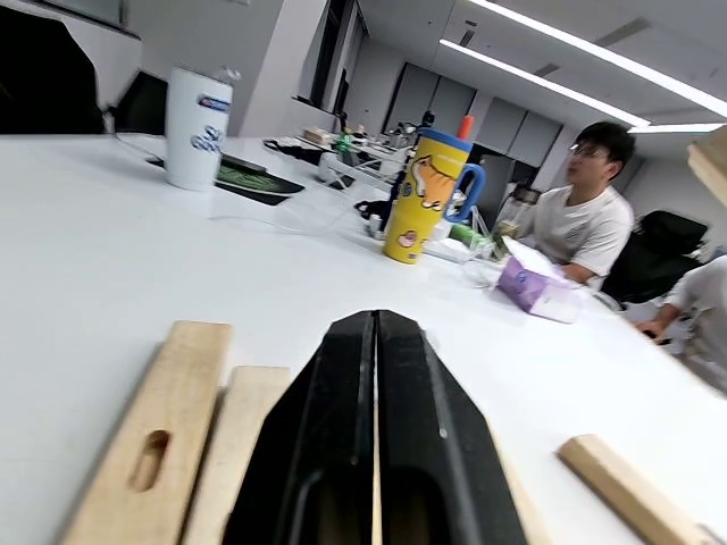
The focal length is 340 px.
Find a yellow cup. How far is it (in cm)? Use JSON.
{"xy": [437, 169], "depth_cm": 53.3}
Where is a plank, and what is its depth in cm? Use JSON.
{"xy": [138, 494], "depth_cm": 13.4}
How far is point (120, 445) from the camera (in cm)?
14.8
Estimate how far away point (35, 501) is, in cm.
13.4
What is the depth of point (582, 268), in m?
1.363
